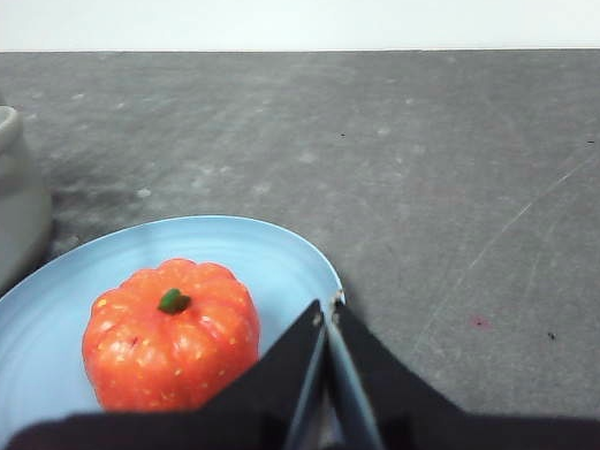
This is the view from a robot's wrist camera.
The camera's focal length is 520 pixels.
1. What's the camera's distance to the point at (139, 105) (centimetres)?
Roughly 62.7 centimetres.
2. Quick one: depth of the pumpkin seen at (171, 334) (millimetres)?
Somewhere near 227 millimetres.
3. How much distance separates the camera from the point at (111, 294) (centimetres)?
25.1 centimetres from the camera.
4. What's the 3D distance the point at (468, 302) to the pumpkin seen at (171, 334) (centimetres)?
roughly 17.0 centimetres
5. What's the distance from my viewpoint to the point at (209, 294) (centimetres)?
Close to 24.5 centimetres.
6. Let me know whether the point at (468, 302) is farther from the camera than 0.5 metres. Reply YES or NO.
NO
